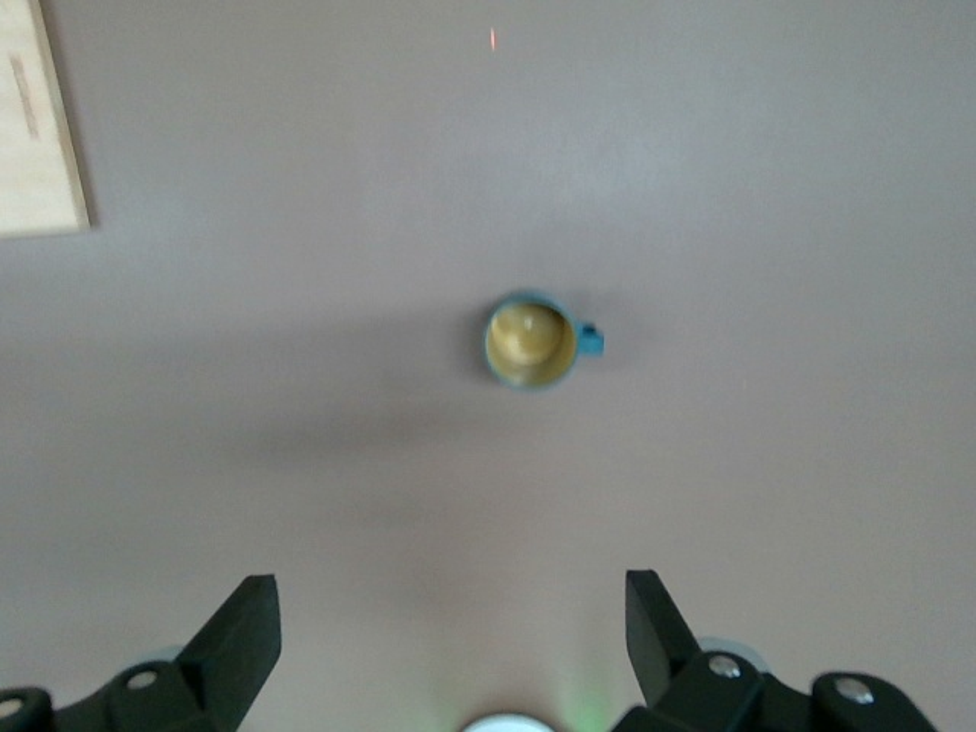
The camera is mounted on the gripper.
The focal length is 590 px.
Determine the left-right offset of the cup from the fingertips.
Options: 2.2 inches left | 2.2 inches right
2.2 inches right

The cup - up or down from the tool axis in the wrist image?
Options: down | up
up

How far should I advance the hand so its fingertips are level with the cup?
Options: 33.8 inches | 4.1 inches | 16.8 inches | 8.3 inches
16.8 inches

